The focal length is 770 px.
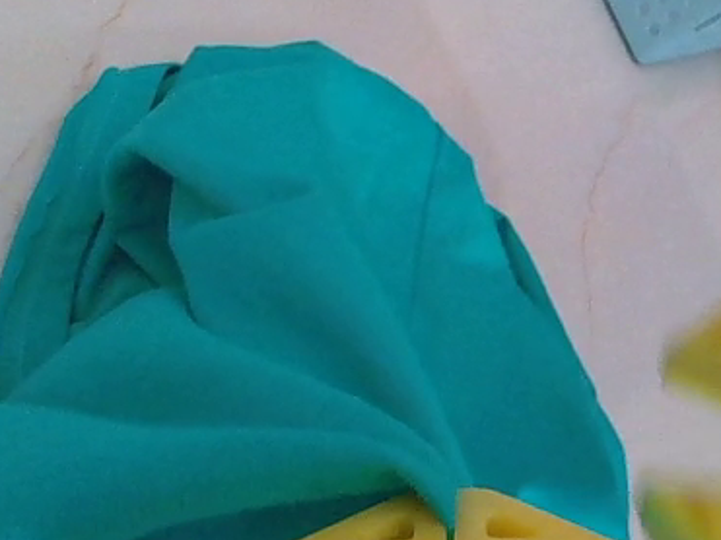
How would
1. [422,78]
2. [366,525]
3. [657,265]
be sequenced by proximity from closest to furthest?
[366,525] < [422,78] < [657,265]

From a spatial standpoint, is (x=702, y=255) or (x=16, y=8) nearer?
(x=16, y=8)

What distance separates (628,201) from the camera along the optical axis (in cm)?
43.4

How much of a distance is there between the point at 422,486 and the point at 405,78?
305mm

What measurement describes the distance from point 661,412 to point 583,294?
7.7cm

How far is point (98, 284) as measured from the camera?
0.242m

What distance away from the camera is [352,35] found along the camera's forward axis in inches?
14.00

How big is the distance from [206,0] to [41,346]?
161 mm

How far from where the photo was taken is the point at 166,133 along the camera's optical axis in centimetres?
22.7

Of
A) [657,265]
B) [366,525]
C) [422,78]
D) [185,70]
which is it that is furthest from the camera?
[657,265]

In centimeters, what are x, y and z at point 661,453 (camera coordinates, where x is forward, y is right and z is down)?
(38.4, 15.6, 9.5)

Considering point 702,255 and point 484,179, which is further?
point 702,255

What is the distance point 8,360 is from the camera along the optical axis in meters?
0.232

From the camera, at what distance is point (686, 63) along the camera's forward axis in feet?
1.721

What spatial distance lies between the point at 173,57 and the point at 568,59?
9.76 inches

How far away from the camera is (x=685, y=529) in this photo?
154 millimetres

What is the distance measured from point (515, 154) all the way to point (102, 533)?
31.7 centimetres

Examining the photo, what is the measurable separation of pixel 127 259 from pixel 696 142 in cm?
40.3

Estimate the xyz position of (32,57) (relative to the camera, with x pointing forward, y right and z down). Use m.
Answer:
(0.272, -0.112, -0.073)

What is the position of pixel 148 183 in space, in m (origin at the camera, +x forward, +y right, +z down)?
(0.239, -0.064, -0.026)

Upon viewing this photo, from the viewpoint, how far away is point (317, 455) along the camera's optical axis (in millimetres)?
95

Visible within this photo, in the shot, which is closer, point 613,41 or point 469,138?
point 469,138

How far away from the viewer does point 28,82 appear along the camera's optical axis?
26.9cm
